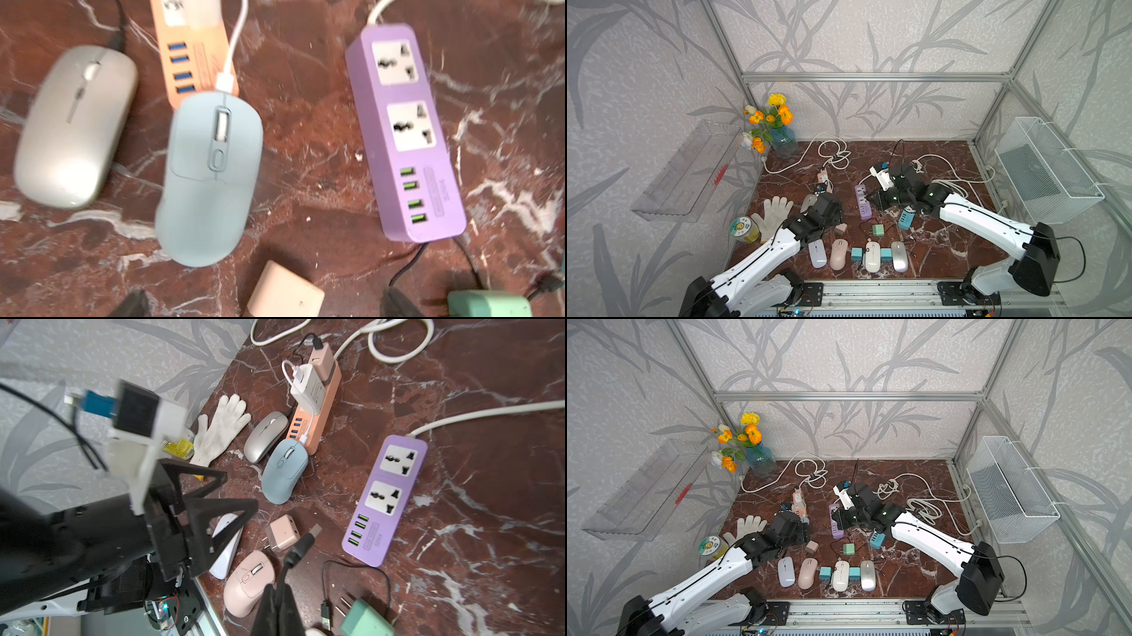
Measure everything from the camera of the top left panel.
Ignoring sideways offset, the plugged-in mouse located at column 210, row 176 is ahead of the fingertips along the gripper's axis by 8 cm.
Compared with the jaws, the plugged-in mouse located at column 210, row 176 is off to the left.
